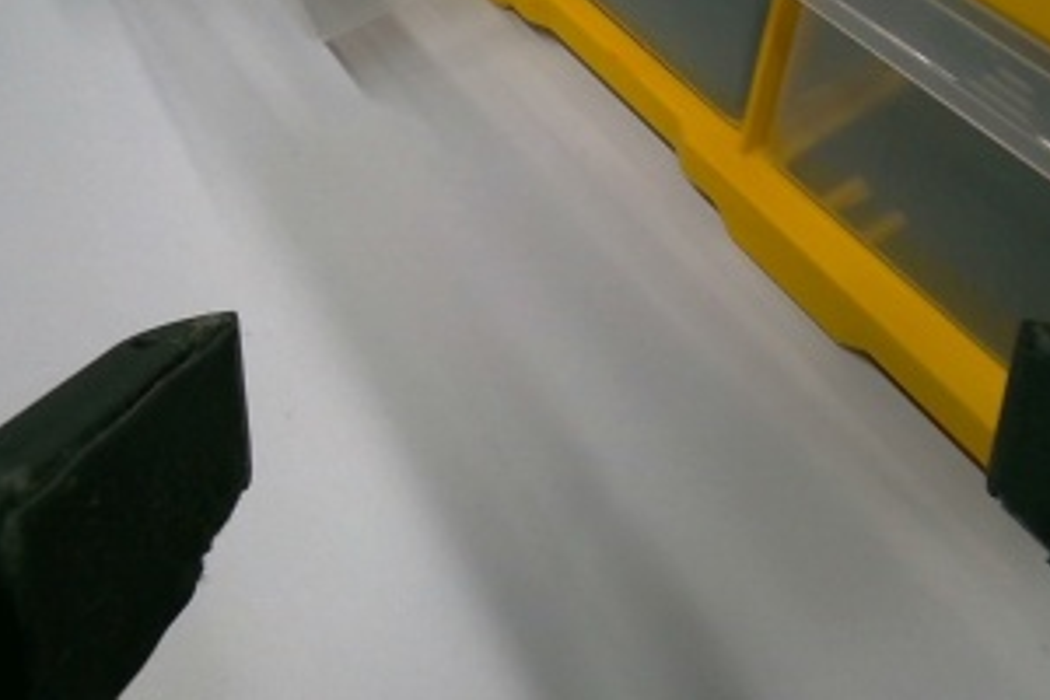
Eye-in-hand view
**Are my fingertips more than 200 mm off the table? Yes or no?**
No

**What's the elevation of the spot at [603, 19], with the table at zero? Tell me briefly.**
It's 25 mm up.

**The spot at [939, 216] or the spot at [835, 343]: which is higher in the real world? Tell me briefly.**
The spot at [939, 216] is higher.

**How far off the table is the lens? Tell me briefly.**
It's 203 mm up.

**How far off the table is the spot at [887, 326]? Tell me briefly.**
Its height is 24 mm.

